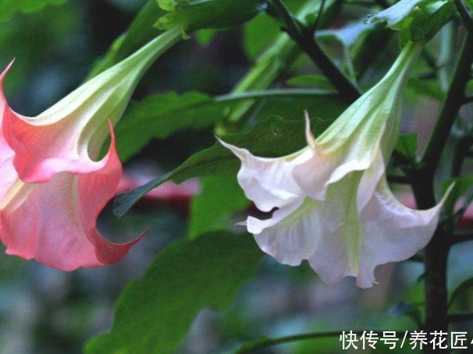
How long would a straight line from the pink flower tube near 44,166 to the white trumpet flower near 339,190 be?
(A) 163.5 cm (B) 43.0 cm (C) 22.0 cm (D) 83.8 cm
C
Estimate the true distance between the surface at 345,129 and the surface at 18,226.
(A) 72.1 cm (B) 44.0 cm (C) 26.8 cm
C
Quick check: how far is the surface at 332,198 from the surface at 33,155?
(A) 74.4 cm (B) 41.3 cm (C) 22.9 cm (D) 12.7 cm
C
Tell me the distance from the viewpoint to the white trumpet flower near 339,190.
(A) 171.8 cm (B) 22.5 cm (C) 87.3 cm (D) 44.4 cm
C
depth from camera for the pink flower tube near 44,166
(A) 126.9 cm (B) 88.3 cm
B
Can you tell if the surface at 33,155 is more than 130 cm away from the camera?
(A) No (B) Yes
A
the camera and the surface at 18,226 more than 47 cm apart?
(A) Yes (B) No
A
